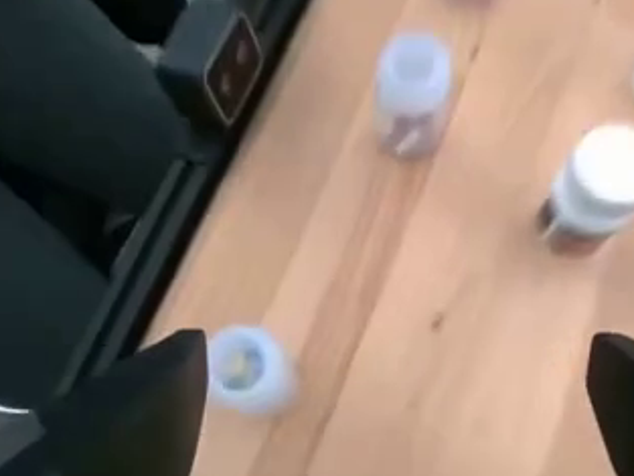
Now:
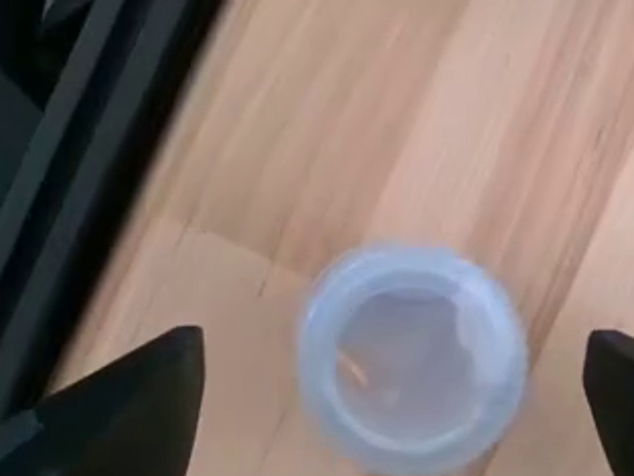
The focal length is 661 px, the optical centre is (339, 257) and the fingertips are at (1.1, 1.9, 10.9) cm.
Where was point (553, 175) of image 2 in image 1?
[341, 314]
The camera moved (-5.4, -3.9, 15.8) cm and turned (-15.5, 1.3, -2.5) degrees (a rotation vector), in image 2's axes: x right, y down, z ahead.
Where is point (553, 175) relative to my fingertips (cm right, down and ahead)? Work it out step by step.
Same point in image 1: (341, 314)
Lens distortion: small
Corrected for the turn = (341, 314) rotated by (15.5, -1.3, 2.5) degrees = (327, 133)
Shift in x = 327 − 553 = -226 px
Pixels from centre = 327 − 339 = -12 px
Depth = (focal length × move right − pixels from centre × move ahead) / shift = (661 × (-5.4) − (-12) × 15.8) / (-226) = (-3569.4 − (-189.6)) / (-226) = -3379.8 / (-226) = 15.0 cm
Right of the camera = (x − centre x) × depth / focal length = (553 − 339) × 15.0 / 661 = 4.9 cm
Down from the camera = (y − centre y) × depth / focal length = (175 − 257) × 15.0 / 661 = -1.9 cm
Offset = (right, down, depth) − fingertips = (4.9, -1.9, 15.0) − (1.1, 1.9, 10.9) = (3.8, -3.8, 4.1) cm
Between the fingers? no
